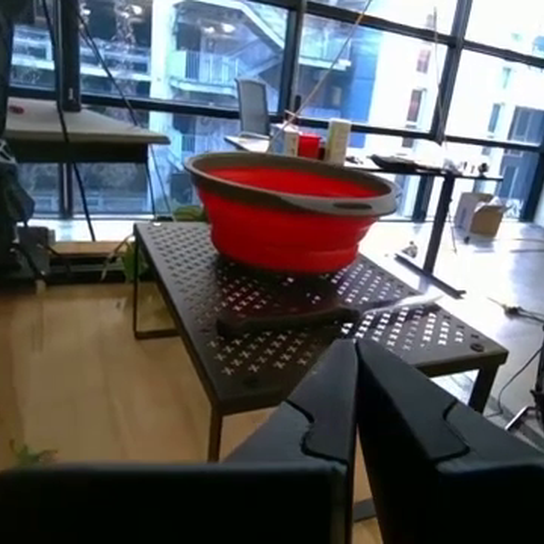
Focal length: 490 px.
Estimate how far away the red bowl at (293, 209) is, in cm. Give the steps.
Real size ≈ 13.5 cm
Opposite edges: (202, 203), (370, 224)
Size in the image = √((370 − 202)² + (224 − 203)²) = 169 px
Depth = focal length × real size ÷ size in the image = 490 × 13.5 ÷ 169 = 39.1 cm
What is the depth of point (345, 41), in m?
3.630
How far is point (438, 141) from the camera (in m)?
4.206
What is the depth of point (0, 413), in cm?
42.0
